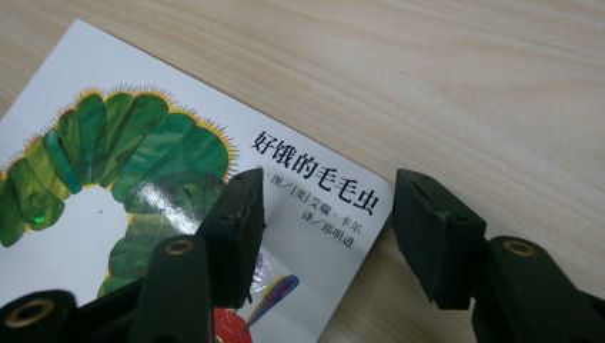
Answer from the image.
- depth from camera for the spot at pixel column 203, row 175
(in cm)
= 14.0
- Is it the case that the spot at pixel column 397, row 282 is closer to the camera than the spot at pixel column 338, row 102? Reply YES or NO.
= YES.
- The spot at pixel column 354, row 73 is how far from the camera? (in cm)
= 13.7
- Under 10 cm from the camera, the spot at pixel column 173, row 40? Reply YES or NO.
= NO.
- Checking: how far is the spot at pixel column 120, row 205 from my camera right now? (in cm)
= 14.6
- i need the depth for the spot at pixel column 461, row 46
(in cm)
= 12.9
